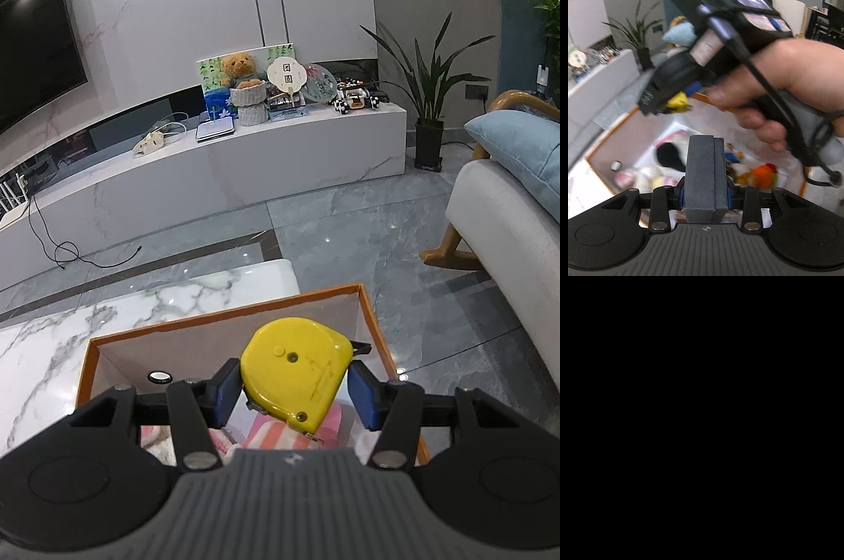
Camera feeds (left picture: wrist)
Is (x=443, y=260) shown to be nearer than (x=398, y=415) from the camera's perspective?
No

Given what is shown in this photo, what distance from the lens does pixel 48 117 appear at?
1.011 m

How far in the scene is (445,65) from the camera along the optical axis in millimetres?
981

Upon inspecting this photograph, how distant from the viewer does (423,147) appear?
124.9cm

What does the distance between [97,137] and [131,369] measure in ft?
4.503

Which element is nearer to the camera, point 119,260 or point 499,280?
point 499,280

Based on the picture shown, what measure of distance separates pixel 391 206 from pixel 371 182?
7.25 inches

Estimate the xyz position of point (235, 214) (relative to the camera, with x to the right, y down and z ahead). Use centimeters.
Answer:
(-17.5, -26.0, 125.5)

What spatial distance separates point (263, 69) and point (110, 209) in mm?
811

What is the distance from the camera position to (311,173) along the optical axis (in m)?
1.224

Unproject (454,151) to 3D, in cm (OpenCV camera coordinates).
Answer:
(90.3, -68.6, 142.9)

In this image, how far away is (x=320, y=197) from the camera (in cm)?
124.4

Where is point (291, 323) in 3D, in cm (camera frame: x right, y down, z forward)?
(0.5, 1.8, 13.1)

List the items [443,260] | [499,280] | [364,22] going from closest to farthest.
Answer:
[499,280], [443,260], [364,22]

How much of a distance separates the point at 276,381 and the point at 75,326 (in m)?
0.411

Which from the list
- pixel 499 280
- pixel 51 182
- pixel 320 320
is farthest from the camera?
pixel 51 182

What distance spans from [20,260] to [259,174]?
46.76 inches

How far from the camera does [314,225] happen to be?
3.677ft

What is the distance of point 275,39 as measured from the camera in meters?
1.036

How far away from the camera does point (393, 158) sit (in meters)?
1.235

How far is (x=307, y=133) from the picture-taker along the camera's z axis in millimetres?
1111

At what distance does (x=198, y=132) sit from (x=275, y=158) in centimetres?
32.5

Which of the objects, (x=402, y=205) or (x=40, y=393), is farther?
(x=402, y=205)
